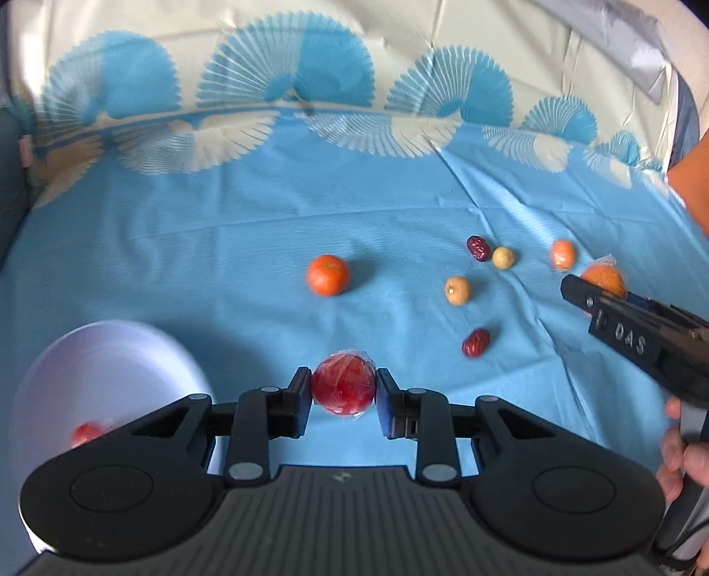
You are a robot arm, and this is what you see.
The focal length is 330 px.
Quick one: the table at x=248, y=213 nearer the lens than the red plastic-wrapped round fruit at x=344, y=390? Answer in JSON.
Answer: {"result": false}
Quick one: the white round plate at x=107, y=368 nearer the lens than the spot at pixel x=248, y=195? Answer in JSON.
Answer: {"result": true}
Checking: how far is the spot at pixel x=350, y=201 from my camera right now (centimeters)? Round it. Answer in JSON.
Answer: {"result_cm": 37}
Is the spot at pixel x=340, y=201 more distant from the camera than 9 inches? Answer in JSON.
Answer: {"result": true}
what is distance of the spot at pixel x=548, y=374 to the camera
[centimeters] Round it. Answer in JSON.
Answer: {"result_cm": 27}
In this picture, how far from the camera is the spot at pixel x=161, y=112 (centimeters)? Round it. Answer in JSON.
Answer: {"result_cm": 38}
